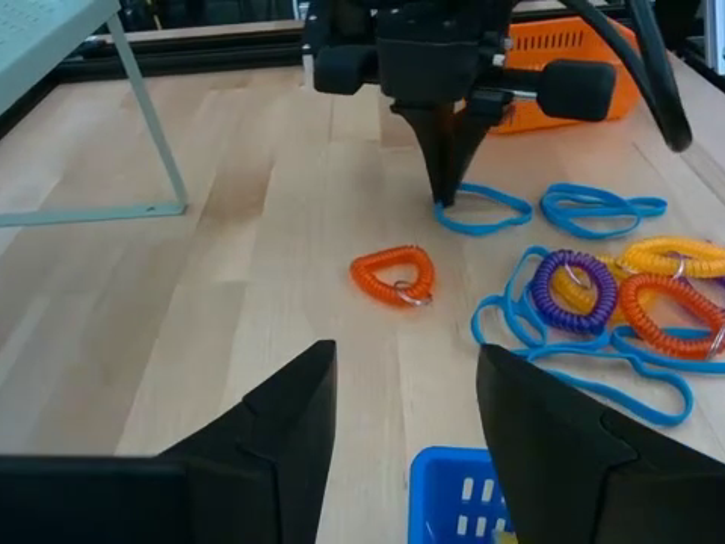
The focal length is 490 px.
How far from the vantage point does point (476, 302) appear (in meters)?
0.289

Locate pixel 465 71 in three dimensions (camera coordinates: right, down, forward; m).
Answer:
(0.057, -0.110, 0.269)

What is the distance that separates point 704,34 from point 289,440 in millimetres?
643

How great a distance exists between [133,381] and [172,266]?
94 millimetres

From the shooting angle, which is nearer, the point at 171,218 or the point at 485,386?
the point at 485,386

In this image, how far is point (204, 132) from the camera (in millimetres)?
490

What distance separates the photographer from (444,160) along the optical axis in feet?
1.088

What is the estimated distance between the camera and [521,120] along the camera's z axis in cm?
42.4

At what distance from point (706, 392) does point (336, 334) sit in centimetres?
18.9

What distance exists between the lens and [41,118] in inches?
22.20

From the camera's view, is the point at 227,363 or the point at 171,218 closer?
the point at 227,363

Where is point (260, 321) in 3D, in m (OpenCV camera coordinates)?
(-0.062, 0.030, 0.295)

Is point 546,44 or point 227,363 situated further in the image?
point 546,44

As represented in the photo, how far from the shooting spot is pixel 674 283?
274 millimetres

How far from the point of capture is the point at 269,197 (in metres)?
0.391

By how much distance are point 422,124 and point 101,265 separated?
24.6 cm

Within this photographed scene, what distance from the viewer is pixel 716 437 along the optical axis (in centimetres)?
21.7

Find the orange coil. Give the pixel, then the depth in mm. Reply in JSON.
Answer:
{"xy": [393, 275], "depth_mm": 313}
